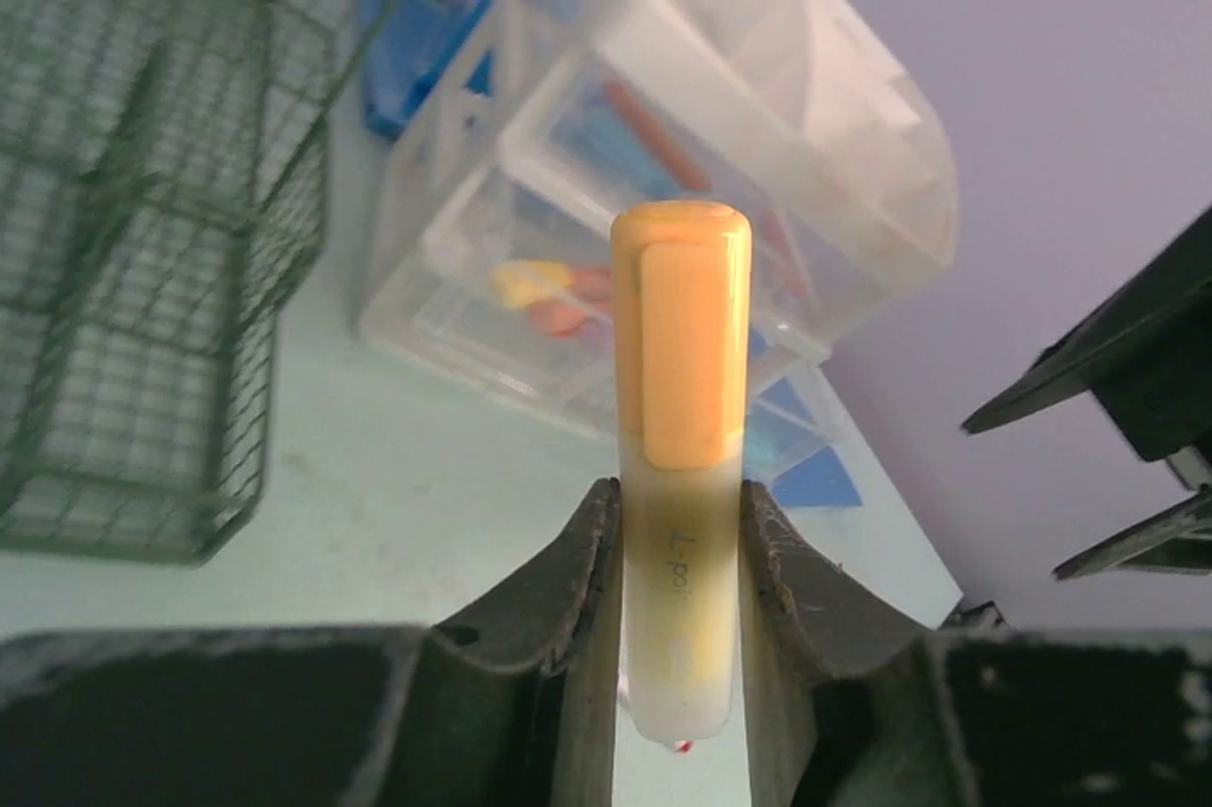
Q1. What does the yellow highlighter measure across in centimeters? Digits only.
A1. 2.2

